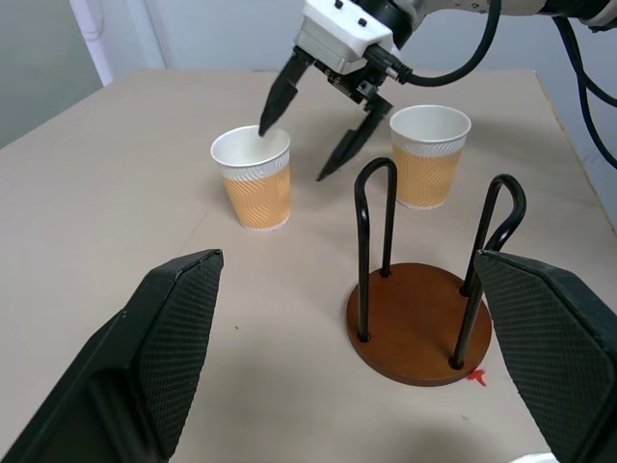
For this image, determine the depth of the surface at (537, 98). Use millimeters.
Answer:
543 mm
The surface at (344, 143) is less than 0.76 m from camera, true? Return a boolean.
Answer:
true
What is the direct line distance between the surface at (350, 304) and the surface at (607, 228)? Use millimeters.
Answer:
252 mm
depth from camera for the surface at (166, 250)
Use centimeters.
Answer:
38.8 cm
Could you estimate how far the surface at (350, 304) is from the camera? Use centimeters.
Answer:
30.3 cm
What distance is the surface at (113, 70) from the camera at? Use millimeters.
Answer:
998 mm
